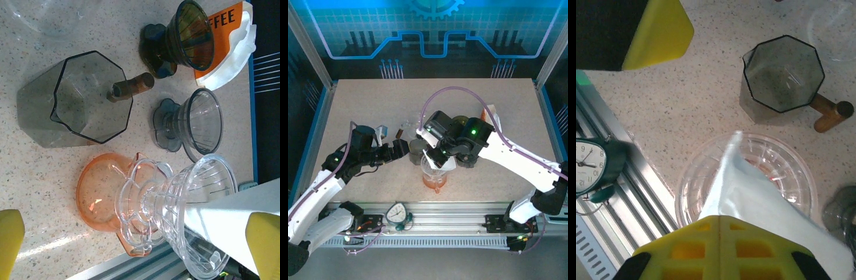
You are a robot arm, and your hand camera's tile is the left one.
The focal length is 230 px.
**Question:** What left-right and up-down translation of the end effector aligns it with the orange-and-white filter packet at (230, 29), leaving depth alone?
**Answer:** right by 6.9 in, then up by 2.6 in

**Question:** By how much, and which way, is the grey octagonal carafe at (79, 105) off to the side of the gripper?
**Answer:** left by 2.9 in

**Question:** Forward distance along the gripper's pointing direction, fingertips to the orange-and-white filter packet at (230, 29)?
**Answer:** about 15.6 in

